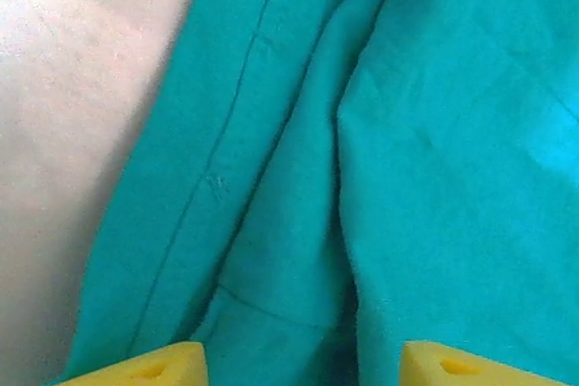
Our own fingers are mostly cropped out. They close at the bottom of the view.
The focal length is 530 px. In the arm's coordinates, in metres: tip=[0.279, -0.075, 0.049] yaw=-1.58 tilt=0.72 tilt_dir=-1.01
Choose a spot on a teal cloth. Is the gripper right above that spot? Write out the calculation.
Teal cloth: at (467, 121)
Where the gripper would land: (240, 330)
Gap right in the picture ≈ 0.078 m
Gap up in the picture ≈ 0.044 m
Picture right, in the arm's axes = (cos(yaw), sin(yaw)) = (cos(-1.58), sin(-1.58)) = (-0.009, -1.000)
Picture up, in the arm's axes = (-sin(yaw), cos(yaw)) = (1.000, -0.009)
Move = gap right × picture right + gap up × picture up = 0.078 × (-0.009, -1.000) + 0.044 × (1.000, -0.009) = (0.043, -0.078) m
Target = tip + move = (0.279, -0.075) + (0.043, -0.078) = (0.322, -0.153) m
Distance to move = √(0.043² + (-0.078)²) = 0.089 m
Lined up (within 0.02 m)? 0.089 ≥ 0.02, so no
